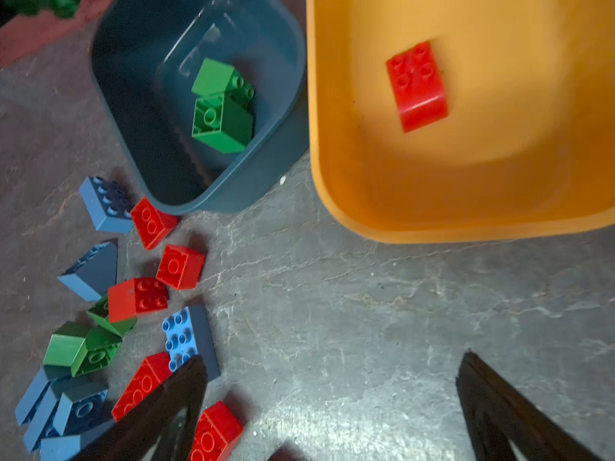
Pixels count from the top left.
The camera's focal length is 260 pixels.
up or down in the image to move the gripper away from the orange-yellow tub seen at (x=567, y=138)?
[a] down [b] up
[a] down

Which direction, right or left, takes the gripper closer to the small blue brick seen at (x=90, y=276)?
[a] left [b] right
[a] left

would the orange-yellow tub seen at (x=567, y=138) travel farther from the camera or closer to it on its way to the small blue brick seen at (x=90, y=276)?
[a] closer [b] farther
[b] farther

